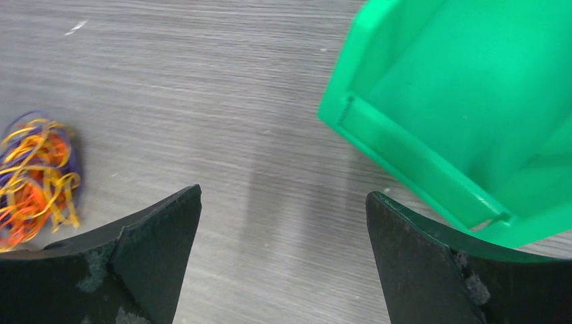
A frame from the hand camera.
Q: Sideways adjustment for the green plastic bin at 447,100?
A: 4.2 in right
Q: Along the approach direction, how far must the gripper still advance to reach the green plastic bin?
A: around 2.7 in
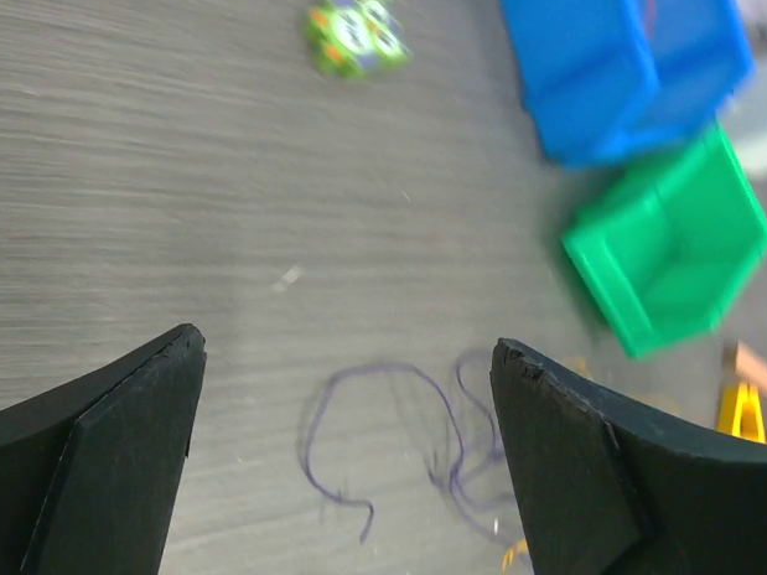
Q: Sideways adjustment for the blue bin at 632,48?
A: 7.7 in right
Q: Along the approach direction, how far must the gripper still advance to reach the green owl toy?
A: around 11.5 in
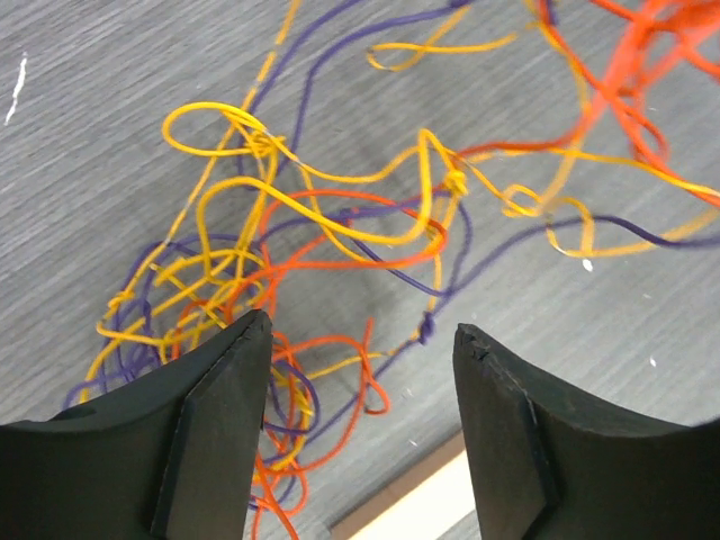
Q: Sideways adjustment for the knot at 426,329?
A: 1.1 in right
Q: Along the approach direction, how far must the gripper still advance to reach the knot at 426,329?
A: around 1.3 in
